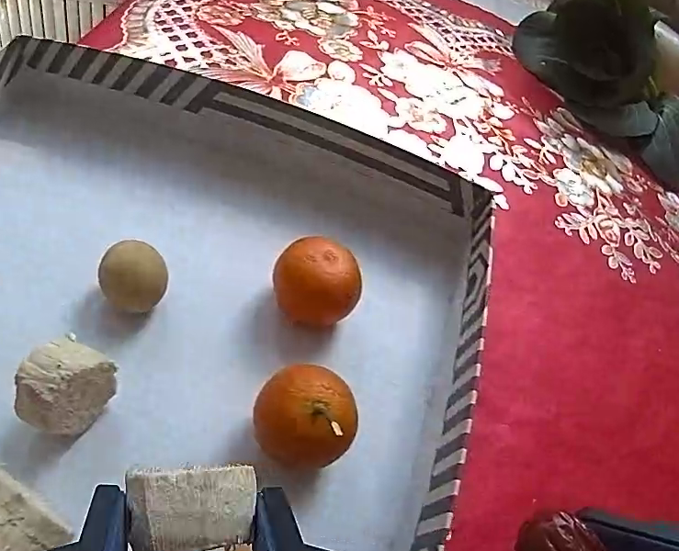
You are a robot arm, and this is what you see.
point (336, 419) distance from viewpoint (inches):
6.3
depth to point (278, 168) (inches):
9.7
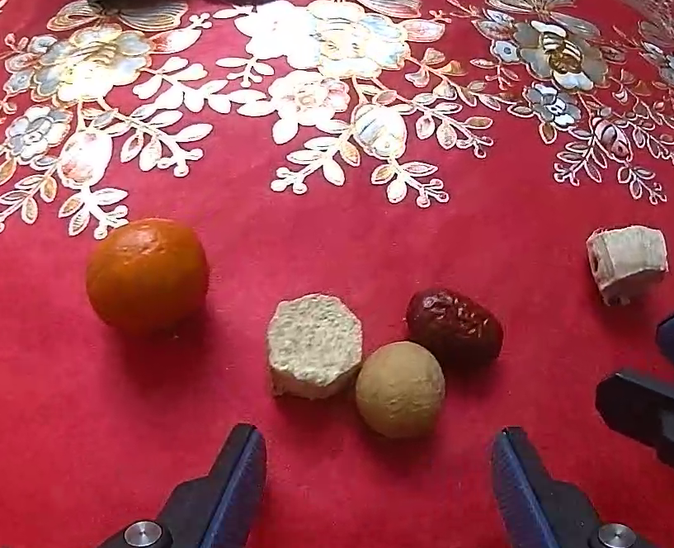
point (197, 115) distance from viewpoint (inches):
6.9
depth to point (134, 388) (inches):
5.3
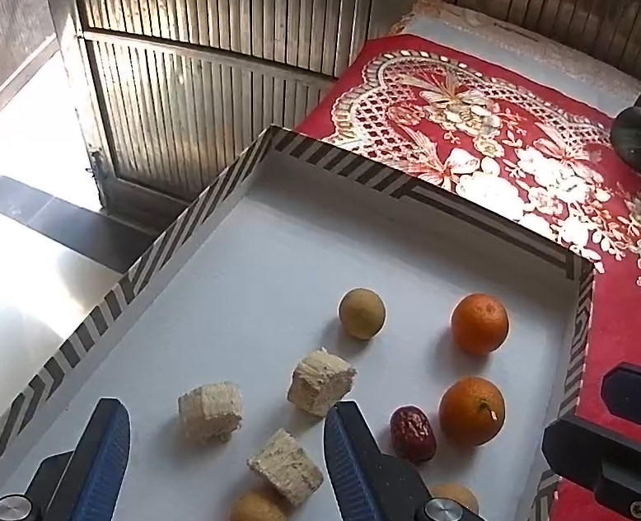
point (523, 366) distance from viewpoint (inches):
10.5
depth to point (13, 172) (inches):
58.0
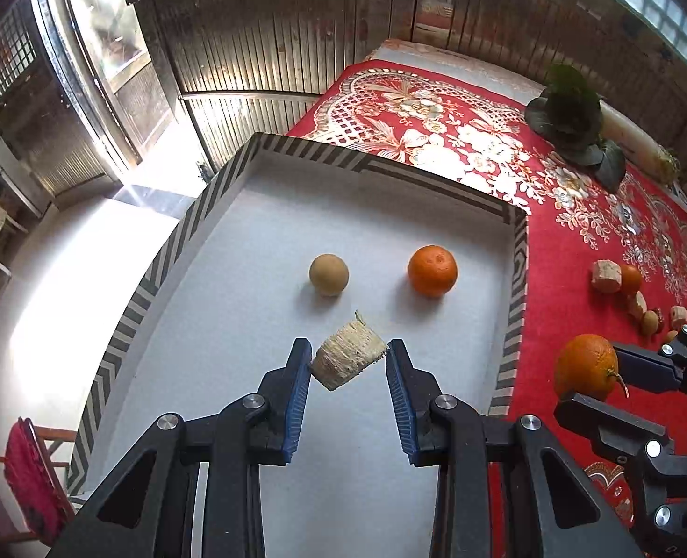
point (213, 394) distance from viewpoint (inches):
6.1
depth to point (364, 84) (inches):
12.1
